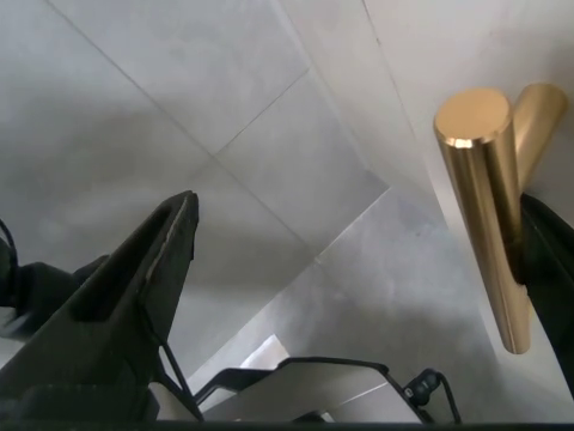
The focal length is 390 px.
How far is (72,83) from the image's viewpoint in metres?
0.55

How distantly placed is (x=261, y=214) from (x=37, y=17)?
0.46 metres

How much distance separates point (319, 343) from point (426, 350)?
22.3 cm

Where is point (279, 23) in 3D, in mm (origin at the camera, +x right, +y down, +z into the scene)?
(-11, -303, 616)

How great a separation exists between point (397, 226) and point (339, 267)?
15.6 cm

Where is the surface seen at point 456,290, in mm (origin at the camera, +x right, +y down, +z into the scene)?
(314, 138, 696)

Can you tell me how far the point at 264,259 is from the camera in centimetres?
83.9

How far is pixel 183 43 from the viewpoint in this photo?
586mm

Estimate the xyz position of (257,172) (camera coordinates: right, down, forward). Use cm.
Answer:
(-5.3, -8.0, 75.0)

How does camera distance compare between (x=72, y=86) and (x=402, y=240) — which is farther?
(x=402, y=240)

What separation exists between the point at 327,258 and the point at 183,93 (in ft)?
1.51

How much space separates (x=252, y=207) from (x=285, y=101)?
0.21 metres

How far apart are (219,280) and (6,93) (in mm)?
466

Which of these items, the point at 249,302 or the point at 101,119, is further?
the point at 249,302

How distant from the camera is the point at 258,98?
26.73 inches

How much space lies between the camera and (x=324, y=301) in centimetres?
84.4

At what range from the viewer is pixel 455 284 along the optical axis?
70.1 centimetres

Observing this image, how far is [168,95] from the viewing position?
0.62 meters

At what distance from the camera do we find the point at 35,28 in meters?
0.51

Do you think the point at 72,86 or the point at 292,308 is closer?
the point at 72,86

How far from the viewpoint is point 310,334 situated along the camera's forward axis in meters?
0.83
